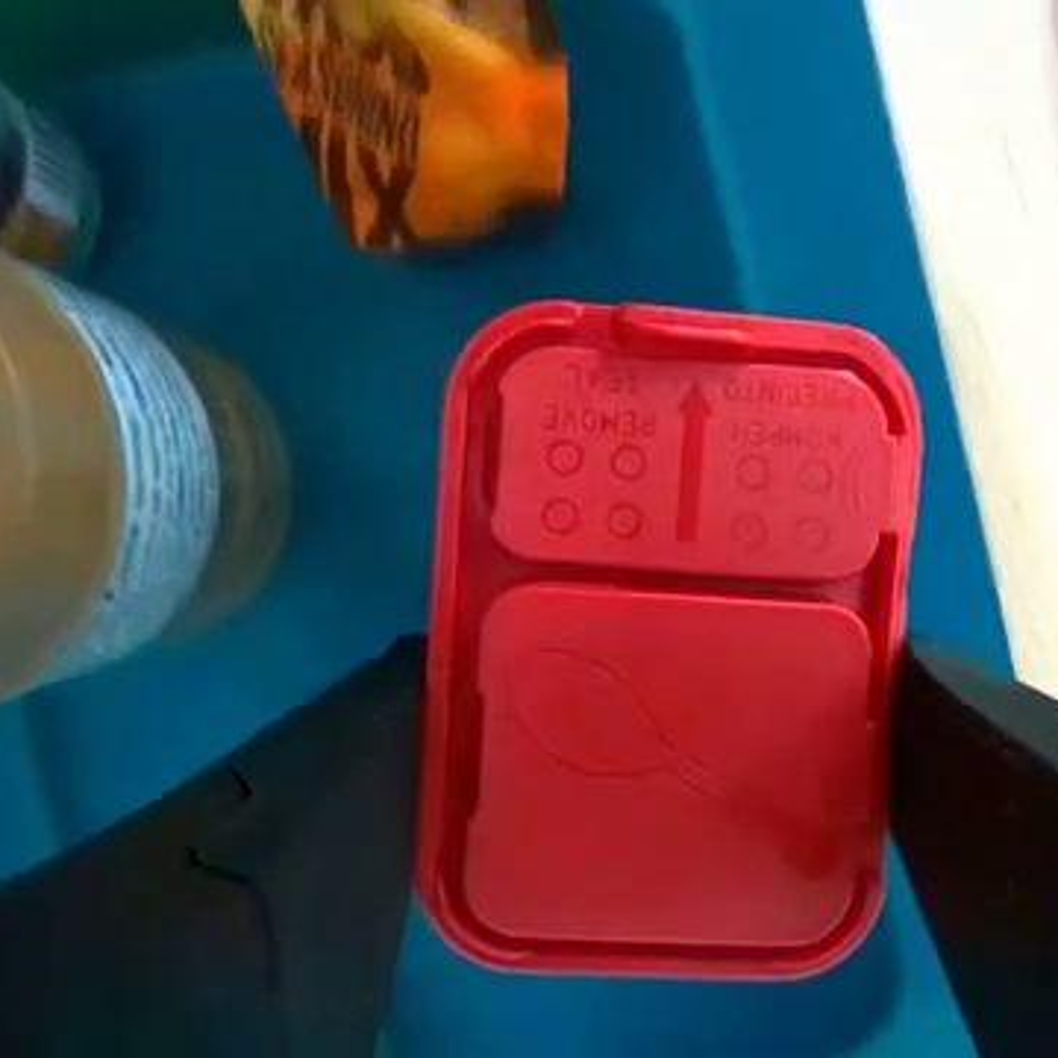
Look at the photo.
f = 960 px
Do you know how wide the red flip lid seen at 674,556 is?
4.6 centimetres
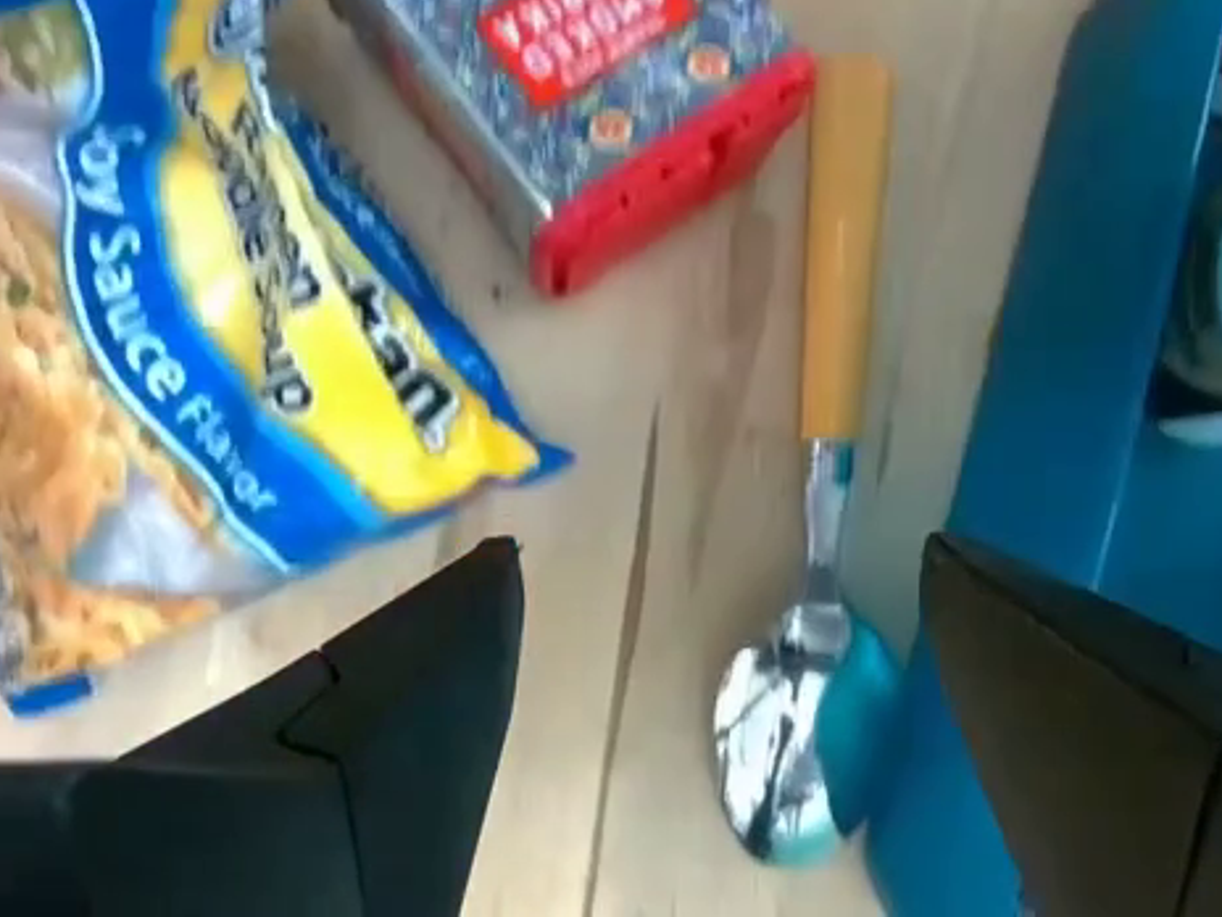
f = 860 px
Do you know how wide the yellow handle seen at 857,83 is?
1.6 centimetres
